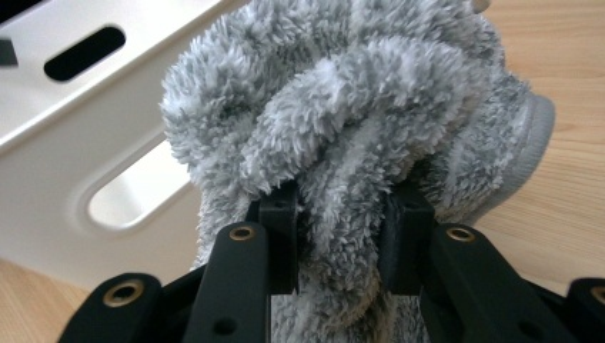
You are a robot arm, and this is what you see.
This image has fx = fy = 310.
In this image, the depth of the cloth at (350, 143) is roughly 8.1 centimetres.
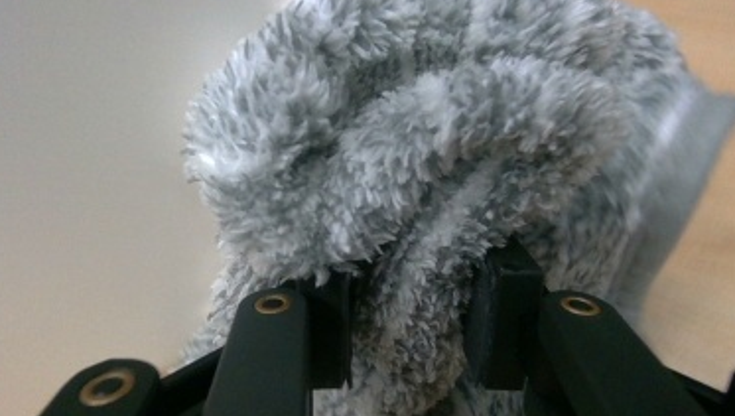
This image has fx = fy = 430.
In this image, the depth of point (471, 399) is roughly 9.5 centimetres.
